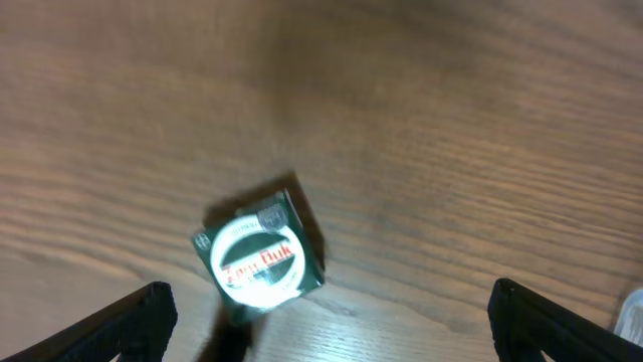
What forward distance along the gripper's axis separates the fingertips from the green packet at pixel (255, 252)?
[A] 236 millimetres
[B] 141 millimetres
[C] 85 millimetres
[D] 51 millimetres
[C] 85 millimetres
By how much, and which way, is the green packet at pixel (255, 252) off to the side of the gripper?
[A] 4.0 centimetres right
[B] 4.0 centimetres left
[B] 4.0 centimetres left
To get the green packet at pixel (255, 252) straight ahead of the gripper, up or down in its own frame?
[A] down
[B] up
[A] down
